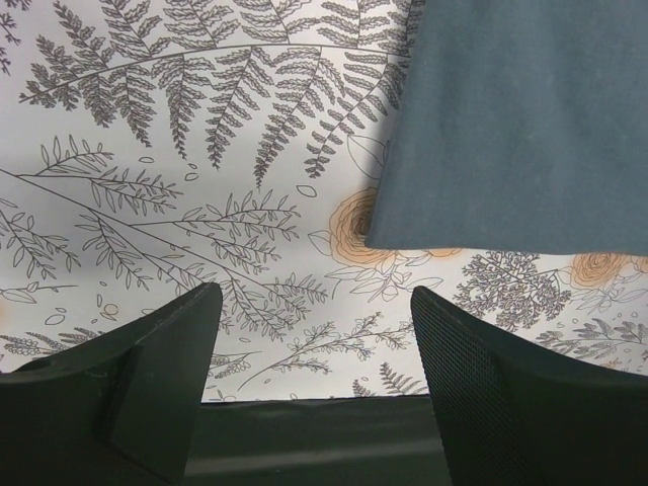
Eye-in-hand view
* **measured depth of the spot at x=252, y=263 (inches):** 7.0
* **camera depth of the spot at x=230, y=448 (inches):** 9.5
* **the spot at x=397, y=63 observed depth (inches):** 5.8
* **depth of the spot at x=180, y=367 (inches):** 4.3
* **further back: the spot at x=218, y=30 or the spot at x=392, y=194:** spot at x=392, y=194
* **range the spot at x=218, y=30 to the spot at x=180, y=367 (inches):** 4.2
* **depth at the spot at x=281, y=426 (inches):** 9.5
